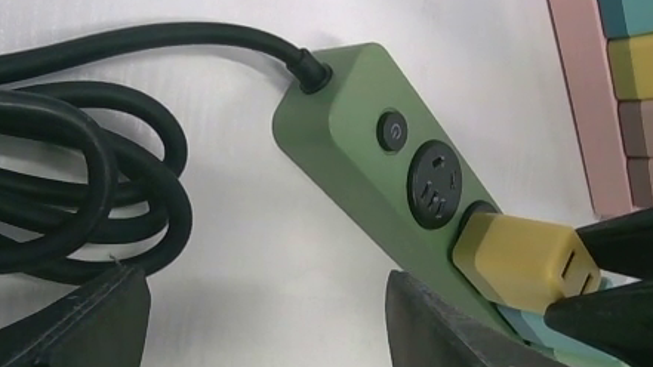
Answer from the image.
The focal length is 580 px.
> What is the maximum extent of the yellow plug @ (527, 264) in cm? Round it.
6 centimetres.
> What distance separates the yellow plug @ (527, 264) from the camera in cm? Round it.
22 centimetres.
